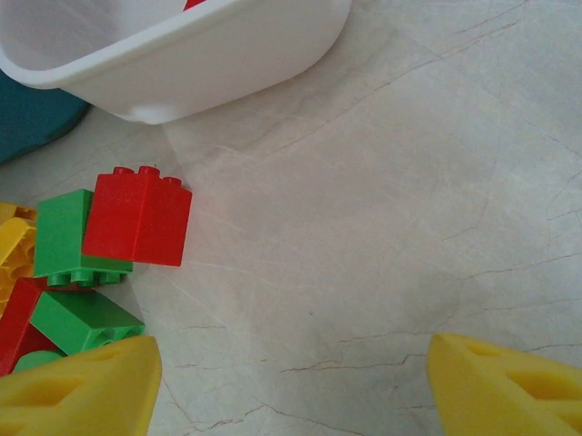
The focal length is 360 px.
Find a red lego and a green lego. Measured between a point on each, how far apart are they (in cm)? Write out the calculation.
Red lego: at (140, 211), depth ≈ 15.2 cm
Green lego: at (59, 261), depth ≈ 16.4 cm
Gap across the image ≈ 4.9 cm
Depth gap = 16.4 − 15.2 = 1.2 cm
Distance = √(gap across the image² + depth gap²) = √(4.9² + 1.2²) = 5.0 cm
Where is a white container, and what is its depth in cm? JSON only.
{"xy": [152, 63], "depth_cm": 13.3}
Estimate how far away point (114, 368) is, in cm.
7.2
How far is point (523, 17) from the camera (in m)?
0.140
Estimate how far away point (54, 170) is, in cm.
22.9
